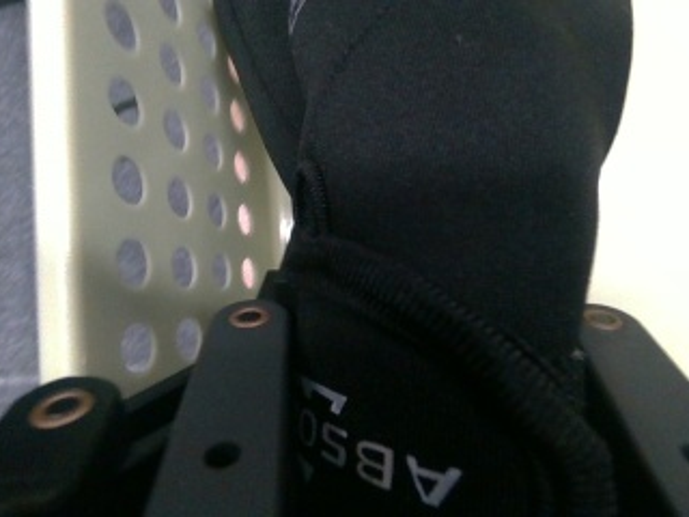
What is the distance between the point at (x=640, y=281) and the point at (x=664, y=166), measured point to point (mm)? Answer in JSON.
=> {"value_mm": 34}
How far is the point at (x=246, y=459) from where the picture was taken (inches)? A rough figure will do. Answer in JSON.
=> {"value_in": 2}
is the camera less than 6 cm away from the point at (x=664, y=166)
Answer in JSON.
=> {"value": false}
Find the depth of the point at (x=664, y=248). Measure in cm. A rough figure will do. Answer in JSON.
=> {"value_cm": 13}
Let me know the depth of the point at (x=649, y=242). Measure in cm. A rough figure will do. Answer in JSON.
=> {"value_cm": 13}
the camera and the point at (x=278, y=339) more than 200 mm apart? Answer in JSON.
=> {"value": false}
